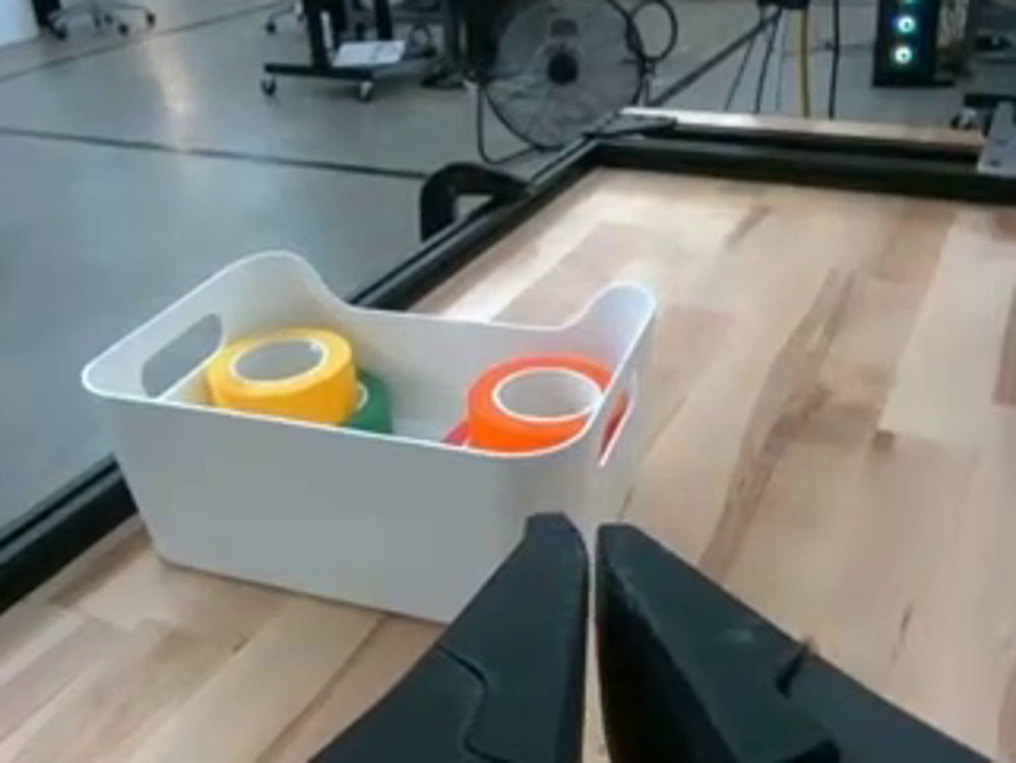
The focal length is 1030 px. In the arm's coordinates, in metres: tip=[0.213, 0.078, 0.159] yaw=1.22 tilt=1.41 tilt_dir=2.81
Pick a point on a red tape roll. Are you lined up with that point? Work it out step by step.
Red tape roll: at (536, 403)
Spot straight below the gripper: below the image
Offset right in the image ≈ -0.006 m
Offset up in the image ≈ 0.264 m
Image right, in the arm's axes = (cos(yaw), sin(yaw)) = (cos(1.22), sin(1.22)) = (0.344, 0.939)
Image up, in the arm's axes = (-sin(yaw), cos(yaw)) = (-0.939, 0.344)
Move = offset right × image right + offset up × image up = -0.006 × (0.344, 0.939) + 0.264 × (-0.939, 0.344) = (-0.250, 0.085) m
Target = tip + move = (0.213, 0.078) + (-0.250, 0.085) = (-0.037, 0.163) m
Distance to move = √((-0.250)² + 0.085²) = 0.264 m
Lined up (within 0.02 m)? 0.264 ≥ 0.02, so no
